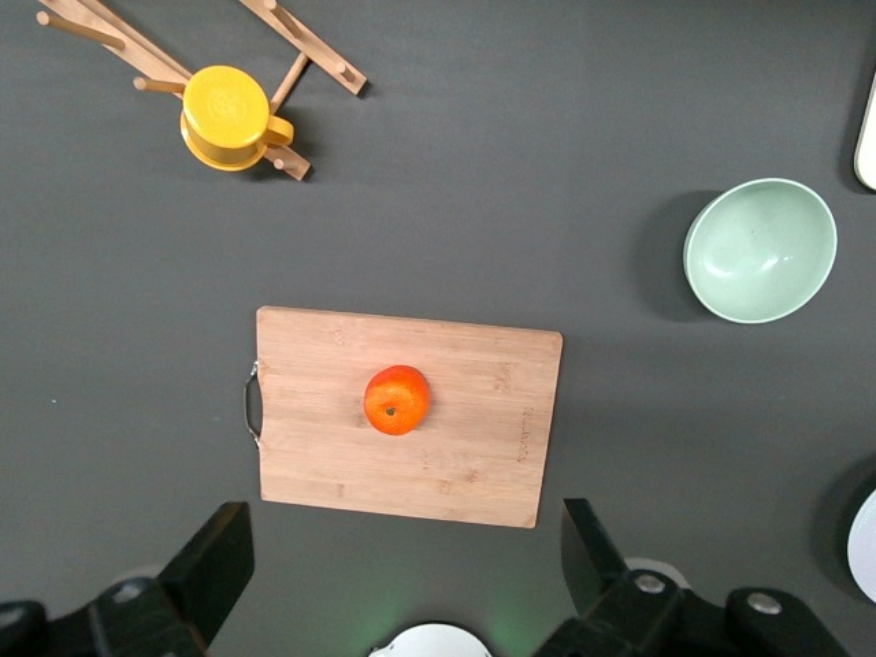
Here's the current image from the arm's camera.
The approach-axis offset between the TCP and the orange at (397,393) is 36.0 cm.
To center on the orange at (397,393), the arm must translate left.
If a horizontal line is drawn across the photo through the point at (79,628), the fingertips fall above it.
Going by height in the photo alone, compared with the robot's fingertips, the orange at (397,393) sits higher.
